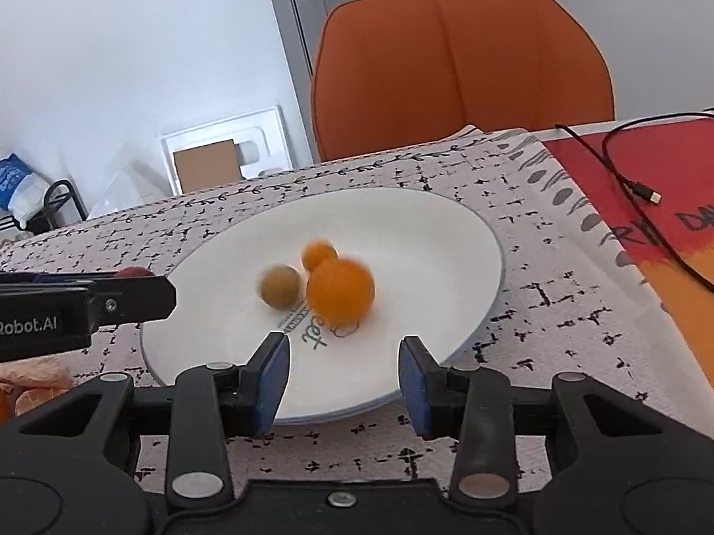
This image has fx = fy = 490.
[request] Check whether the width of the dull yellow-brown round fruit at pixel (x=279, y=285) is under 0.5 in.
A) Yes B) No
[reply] B
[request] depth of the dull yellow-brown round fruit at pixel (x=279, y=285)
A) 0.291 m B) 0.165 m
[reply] A
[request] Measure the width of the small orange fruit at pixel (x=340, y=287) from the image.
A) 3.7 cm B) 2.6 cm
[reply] A
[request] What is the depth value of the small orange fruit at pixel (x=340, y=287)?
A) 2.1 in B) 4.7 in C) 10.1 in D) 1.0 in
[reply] C
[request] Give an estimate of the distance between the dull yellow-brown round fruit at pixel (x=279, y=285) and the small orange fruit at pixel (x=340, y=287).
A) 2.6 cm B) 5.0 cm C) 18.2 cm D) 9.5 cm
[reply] B
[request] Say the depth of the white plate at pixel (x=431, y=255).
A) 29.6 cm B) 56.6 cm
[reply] A
